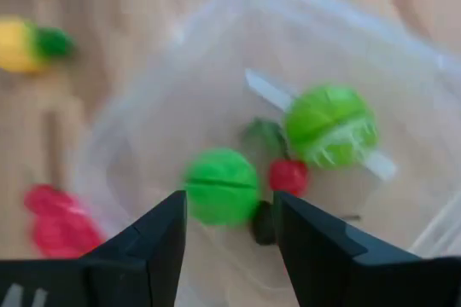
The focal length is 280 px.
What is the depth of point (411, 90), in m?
0.187
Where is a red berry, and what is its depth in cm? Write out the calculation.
Location: (287, 176)
Opposite edges: (268, 171), (307, 181)
Size in the image = √((307 - 268)² + (181 - 171)²) = 40 px
True size ≈ 2.5 cm
Distance = focal length × true size / size in the image = 280 × 2.5 / 40 = 17.5 cm
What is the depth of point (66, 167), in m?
0.244
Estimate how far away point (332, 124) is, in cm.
15.2
